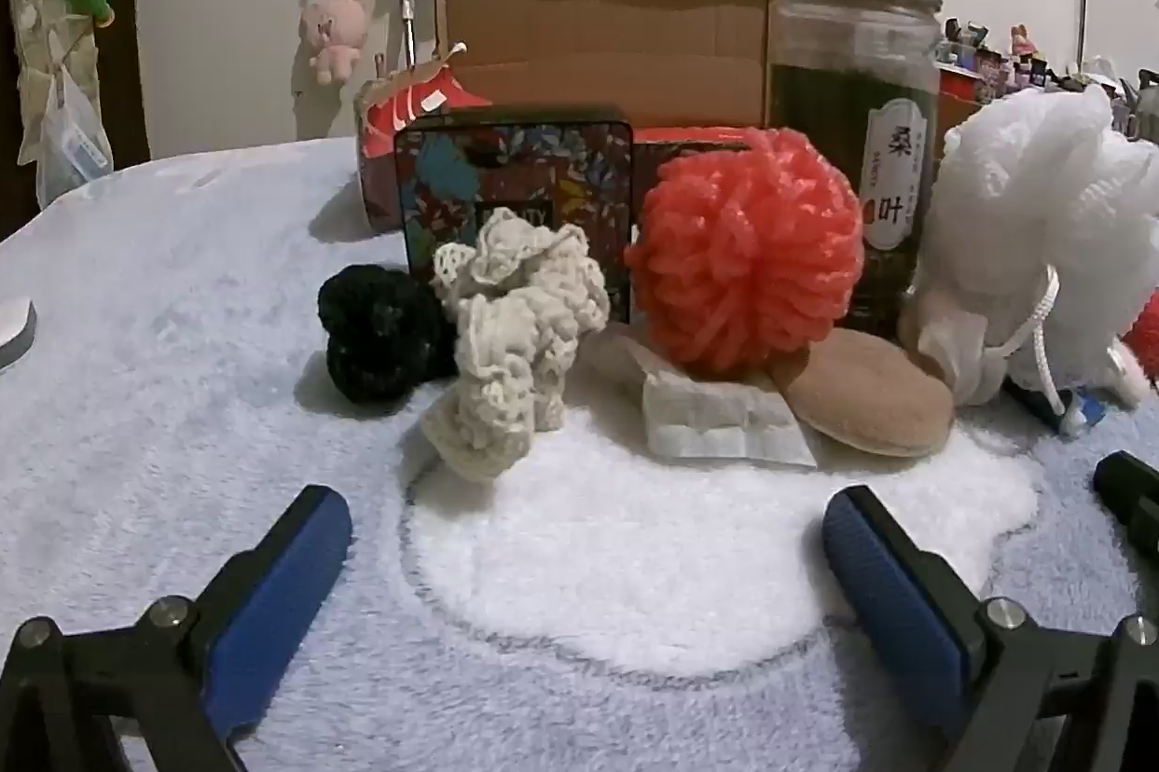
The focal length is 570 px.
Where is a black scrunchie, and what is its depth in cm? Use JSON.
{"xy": [380, 335], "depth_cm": 12.7}
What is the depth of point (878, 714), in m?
0.07
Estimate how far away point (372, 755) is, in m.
0.06
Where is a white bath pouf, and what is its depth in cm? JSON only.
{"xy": [1052, 223], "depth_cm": 11.3}
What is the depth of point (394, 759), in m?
0.06
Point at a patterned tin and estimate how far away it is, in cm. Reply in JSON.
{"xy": [516, 204], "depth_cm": 16.0}
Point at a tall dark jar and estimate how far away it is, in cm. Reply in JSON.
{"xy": [856, 120], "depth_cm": 14.4}
